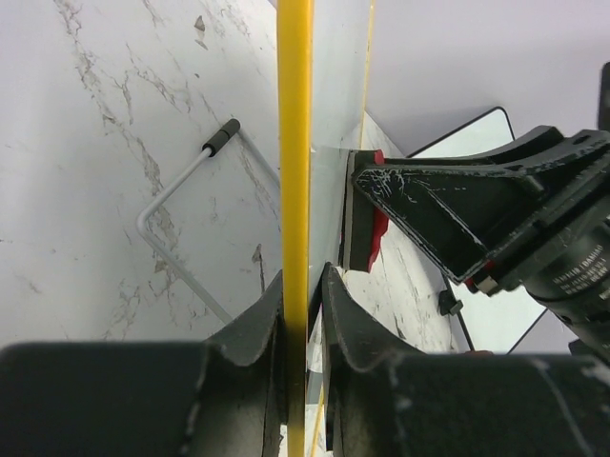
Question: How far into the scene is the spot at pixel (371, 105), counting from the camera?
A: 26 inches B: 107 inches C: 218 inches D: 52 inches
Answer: A

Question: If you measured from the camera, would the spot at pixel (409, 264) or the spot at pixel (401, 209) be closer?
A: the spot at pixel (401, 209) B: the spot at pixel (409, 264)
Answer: A

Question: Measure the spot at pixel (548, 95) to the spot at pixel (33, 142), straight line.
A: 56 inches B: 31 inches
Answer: B

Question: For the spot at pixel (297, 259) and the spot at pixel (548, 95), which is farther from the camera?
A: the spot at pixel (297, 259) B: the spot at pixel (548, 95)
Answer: B

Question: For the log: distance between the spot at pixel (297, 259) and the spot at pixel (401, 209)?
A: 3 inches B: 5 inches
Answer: B

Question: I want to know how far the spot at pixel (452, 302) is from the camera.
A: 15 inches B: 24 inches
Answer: B

